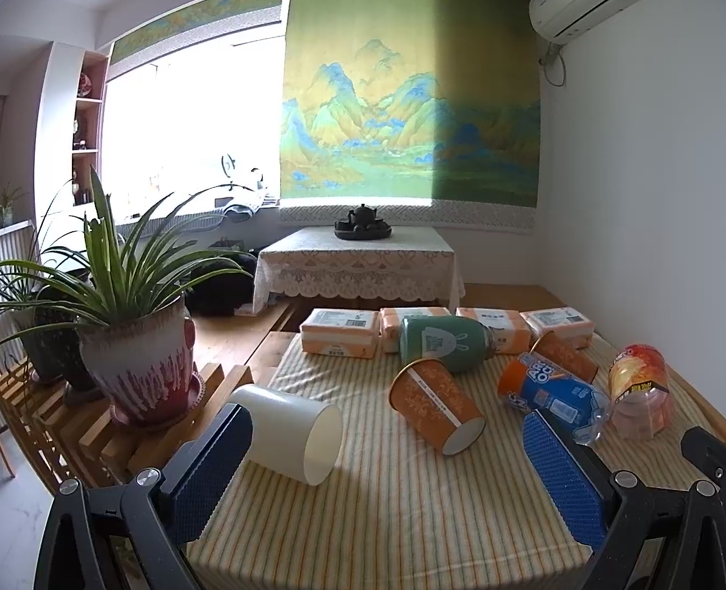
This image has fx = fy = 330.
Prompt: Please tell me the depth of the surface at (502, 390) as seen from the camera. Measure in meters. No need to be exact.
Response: Approximately 0.34 m

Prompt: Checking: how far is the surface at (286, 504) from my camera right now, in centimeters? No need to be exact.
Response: Approximately 23 cm

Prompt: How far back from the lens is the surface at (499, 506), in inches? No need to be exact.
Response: Approximately 9 in

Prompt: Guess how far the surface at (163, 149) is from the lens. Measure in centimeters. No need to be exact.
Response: Approximately 220 cm

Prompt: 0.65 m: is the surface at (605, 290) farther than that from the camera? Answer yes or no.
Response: Yes

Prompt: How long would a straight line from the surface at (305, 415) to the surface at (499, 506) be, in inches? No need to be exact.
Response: Approximately 7 in

